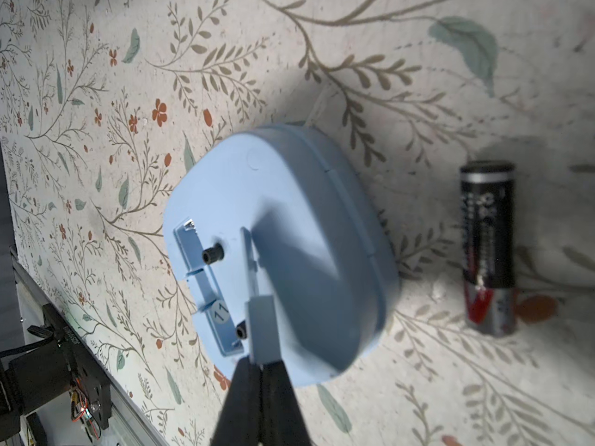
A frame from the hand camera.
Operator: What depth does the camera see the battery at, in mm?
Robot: ~89 mm
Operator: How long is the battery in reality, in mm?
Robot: ~48 mm
